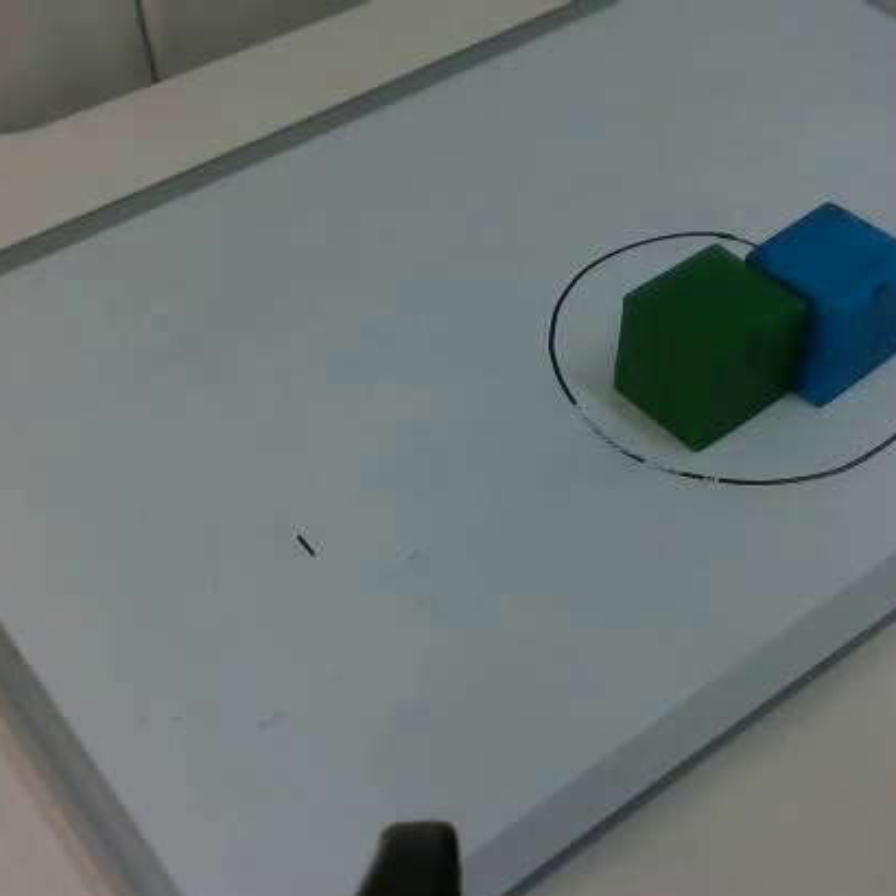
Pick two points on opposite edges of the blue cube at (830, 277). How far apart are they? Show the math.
True span ≈ 6.7 cm
Edge pixels: (794, 221), (884, 361)
Apparent span = √((884 - 794)² + (361 - 221)²) = 166 px
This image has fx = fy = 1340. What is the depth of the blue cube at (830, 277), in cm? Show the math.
Distance from the camera = focal length × true span / apparent span = 1340 × 6.7 / 166 = 54.1 cm
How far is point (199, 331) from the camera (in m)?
0.586
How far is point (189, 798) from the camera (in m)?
0.435
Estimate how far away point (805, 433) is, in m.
0.532
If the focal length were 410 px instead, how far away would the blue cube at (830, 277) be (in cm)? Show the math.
Distance from the camera = focal length × true span / apparent span = 410 × 6.7 / 166 = 16.5 cm
